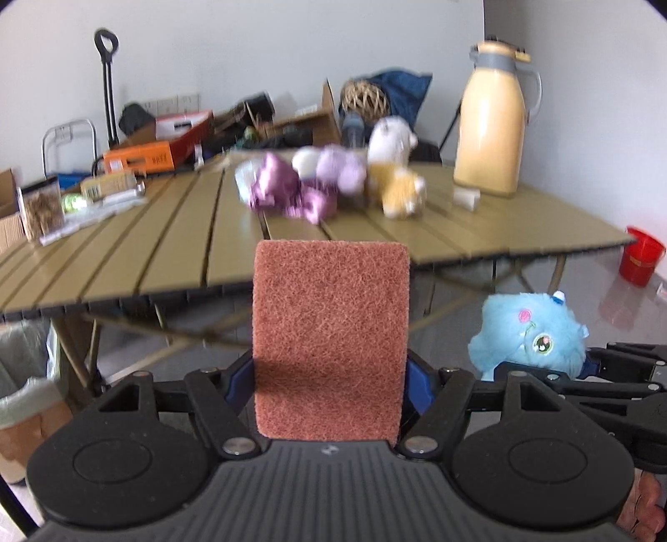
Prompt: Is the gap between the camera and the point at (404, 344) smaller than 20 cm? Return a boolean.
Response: true

